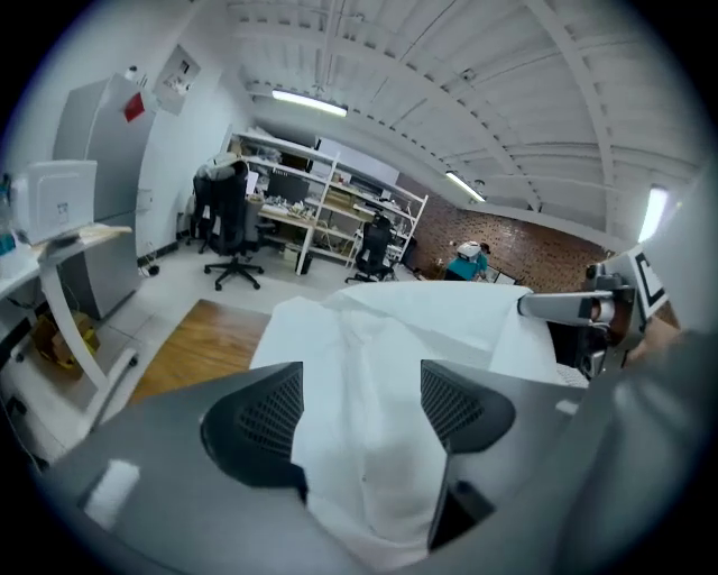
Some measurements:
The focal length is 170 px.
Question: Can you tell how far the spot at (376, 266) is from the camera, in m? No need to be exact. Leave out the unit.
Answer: 2.0

